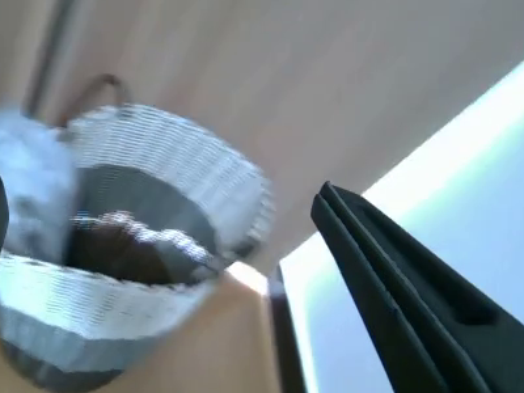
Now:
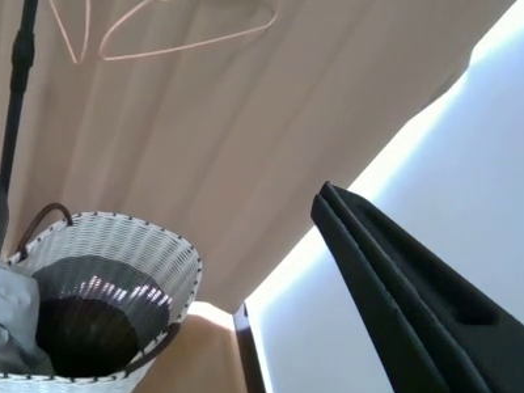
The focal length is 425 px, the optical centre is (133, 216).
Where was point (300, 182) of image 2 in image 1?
[386, 121]
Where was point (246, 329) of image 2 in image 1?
[281, 297]
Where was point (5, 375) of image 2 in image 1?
[36, 261]
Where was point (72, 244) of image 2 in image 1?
[114, 146]
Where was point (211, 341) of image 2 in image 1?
[238, 306]
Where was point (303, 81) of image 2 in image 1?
out of view
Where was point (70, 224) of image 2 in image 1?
[118, 115]
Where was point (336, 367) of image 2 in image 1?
hidden
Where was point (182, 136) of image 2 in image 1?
[267, 35]
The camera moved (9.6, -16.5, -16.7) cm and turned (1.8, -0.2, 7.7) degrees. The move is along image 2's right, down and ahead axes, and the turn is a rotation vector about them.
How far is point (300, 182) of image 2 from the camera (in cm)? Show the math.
Same point in image 1: (386, 121)
Lens distortion: small
With the camera's turn undone = (386, 121) rotated by (-1.8, 0.2, -7.7) degrees = (372, 102)
Shift in y = 102 - 182 = -80 px
Pixels from centre = 102 - 216 = -114 px
Depth = (focal length * move down - pixels from centre * move ahead) / shift = (425 * (-16.5) - (-114) * (-16.7)) / (-80) = (-7012.5 - 1903.8) / (-80) = -8916.3 / (-80) = 111.5 cm
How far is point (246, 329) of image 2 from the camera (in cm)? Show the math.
Same point in image 1: (281, 297)
Lens distortion: small
With the camera's turn undone = (281, 297) rotated by (-1.8, 0.2, -7.7) degrees = (294, 290)
Shift in x = 294 - 246 = 48 px
Pixels from centre = 294 - 133 = 161 px
Depth = (focal length * move right - pixels from centre * move ahead) / shift = (425 * 9.6 - 161 * (-16.7)) / 48 = (4080 - (-2688.7)) / 48 = 6768.7 / 48 = 141.0 cm
